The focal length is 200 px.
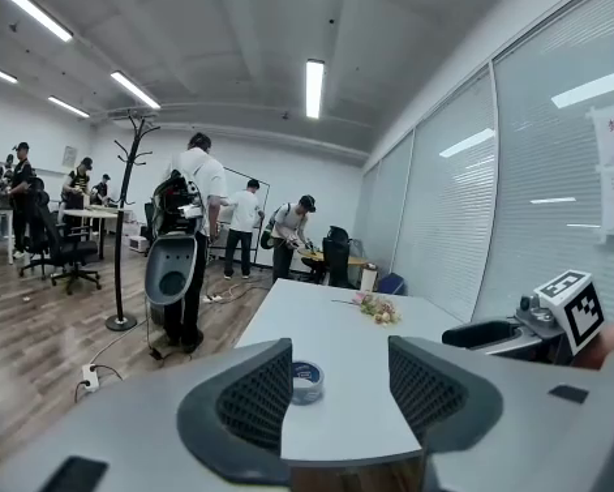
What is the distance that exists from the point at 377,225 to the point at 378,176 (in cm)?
83.1

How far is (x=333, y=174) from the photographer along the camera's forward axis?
3989mm

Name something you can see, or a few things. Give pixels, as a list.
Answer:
- coat stand [119, 255]

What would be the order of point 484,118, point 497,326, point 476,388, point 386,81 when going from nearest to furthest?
point 476,388
point 497,326
point 484,118
point 386,81

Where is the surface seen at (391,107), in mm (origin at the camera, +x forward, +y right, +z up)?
(2496, 1238, 2176)

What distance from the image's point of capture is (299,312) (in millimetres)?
767

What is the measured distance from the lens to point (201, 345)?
147.7cm

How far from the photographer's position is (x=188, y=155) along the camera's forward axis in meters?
1.29

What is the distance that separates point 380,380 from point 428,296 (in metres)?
1.02

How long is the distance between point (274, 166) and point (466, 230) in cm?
390.8

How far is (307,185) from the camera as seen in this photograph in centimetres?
404.1

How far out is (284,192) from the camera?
13.388ft

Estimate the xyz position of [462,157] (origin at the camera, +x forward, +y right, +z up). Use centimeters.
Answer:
(97.7, 99.3, 59.7)

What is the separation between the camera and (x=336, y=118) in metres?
3.13

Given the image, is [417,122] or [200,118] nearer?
[417,122]

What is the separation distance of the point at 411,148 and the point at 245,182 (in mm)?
3388

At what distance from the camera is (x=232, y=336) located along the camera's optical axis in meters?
1.71

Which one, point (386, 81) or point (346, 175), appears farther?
point (346, 175)
